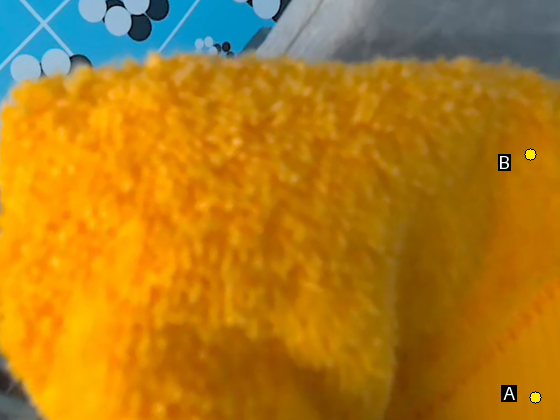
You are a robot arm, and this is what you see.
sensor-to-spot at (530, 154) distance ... 6.5 cm.
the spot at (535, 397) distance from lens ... 6.8 cm.
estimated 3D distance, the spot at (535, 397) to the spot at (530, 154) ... 2.6 cm.
